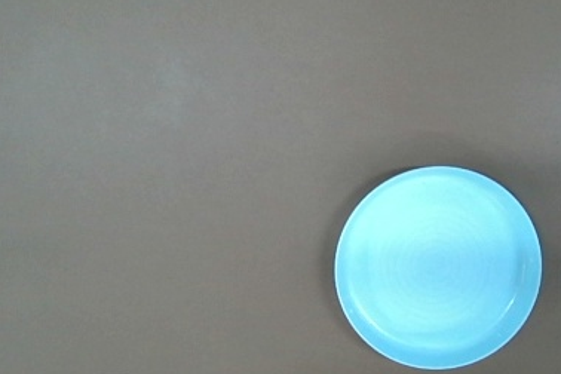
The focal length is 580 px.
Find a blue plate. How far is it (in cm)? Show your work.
Pixel: (438, 260)
Edges: (336, 267), (540, 267)
Apparent size = 540 - 336 = 204 px
Physical size ≈ 18.4 cm
Depth = focal length * physical size / apparent size = 580 * 18.4 / 204 = 52.3 cm
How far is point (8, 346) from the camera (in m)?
0.543
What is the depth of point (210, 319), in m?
0.540
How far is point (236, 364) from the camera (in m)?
0.545
